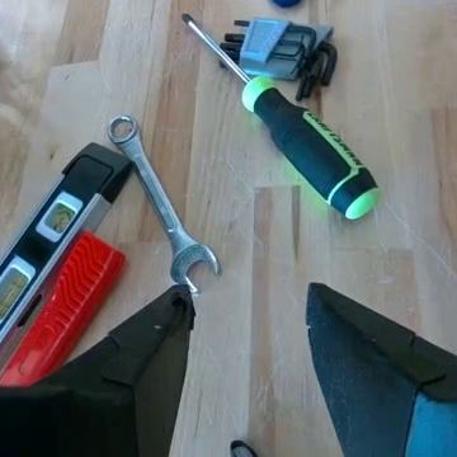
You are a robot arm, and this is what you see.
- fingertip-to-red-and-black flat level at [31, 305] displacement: Left: 12.3 cm / down: 7.2 cm / forward: 12.2 cm
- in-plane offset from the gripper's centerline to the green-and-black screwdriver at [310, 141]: Right: 4.1 cm / up: 2.5 cm
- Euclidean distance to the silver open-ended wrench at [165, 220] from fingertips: 15.6 cm
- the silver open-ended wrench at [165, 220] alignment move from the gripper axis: Left: 4.2 cm / down: 2.6 cm
